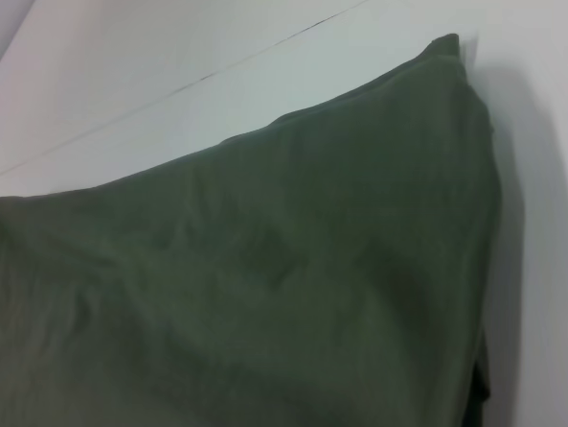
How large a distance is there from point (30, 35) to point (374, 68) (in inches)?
32.44

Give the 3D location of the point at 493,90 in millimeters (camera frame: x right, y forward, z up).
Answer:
(104, 288, 61)

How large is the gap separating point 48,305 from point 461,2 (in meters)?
0.355

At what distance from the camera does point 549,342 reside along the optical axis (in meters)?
0.209

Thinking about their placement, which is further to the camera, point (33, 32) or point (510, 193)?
point (33, 32)

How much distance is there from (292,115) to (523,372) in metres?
0.232

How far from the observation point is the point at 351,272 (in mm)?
273

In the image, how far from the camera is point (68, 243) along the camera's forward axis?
47.7cm

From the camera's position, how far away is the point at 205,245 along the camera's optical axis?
360mm

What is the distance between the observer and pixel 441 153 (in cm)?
28.1

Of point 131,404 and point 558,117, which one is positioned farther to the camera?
point 131,404

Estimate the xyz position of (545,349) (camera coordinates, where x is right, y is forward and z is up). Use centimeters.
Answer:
(9.3, 20.8, -4.9)

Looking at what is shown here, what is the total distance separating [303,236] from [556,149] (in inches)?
5.09

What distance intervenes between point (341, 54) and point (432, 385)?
0.239m

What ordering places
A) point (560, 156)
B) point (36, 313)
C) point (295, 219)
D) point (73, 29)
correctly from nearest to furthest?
point (560, 156) < point (295, 219) < point (36, 313) < point (73, 29)

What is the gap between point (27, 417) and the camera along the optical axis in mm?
379

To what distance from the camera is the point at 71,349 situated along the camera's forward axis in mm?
388

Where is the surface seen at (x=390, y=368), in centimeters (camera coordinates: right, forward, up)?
(4.3, 23.6, -6.3)

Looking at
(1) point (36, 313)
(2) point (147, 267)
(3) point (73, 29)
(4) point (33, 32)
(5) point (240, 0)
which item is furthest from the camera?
(4) point (33, 32)

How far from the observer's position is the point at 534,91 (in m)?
0.271

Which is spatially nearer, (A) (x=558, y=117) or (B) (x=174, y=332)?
(A) (x=558, y=117)

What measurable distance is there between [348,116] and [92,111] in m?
0.367

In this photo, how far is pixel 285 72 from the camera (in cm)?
42.0
